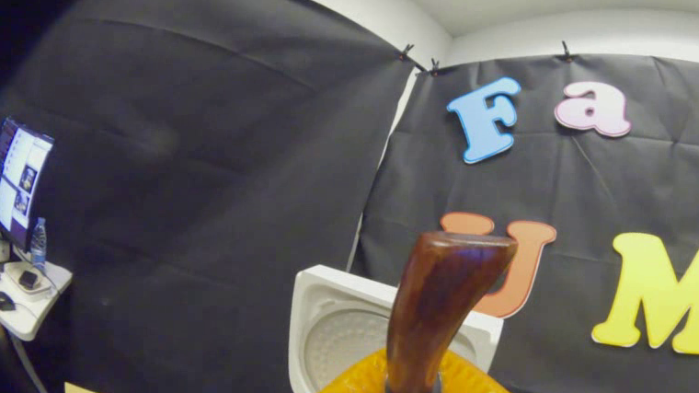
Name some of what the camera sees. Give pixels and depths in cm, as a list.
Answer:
- wooden spoon [430, 307]: 7.2 cm

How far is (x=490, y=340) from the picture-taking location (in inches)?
7.39

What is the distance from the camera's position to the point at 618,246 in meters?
0.462

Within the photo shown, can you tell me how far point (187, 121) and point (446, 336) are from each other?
0.885 metres

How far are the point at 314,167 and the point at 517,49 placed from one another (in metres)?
1.502

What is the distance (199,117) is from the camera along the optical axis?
75.5cm

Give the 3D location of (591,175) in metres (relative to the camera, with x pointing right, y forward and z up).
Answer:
(0.629, 0.588, 0.088)

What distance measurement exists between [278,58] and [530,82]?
877 mm

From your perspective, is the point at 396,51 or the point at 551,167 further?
the point at 396,51

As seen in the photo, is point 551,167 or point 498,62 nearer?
point 551,167

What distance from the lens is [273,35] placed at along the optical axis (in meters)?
0.851

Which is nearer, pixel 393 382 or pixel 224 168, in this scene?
pixel 393 382

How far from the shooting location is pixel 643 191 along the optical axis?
460mm

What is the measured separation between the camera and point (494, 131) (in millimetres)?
875

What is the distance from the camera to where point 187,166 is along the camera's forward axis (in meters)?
0.746

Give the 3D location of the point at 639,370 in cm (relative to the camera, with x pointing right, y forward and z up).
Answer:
(58.1, 26.9, -39.7)

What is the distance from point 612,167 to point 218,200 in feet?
3.591

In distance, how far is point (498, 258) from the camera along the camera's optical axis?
68 mm
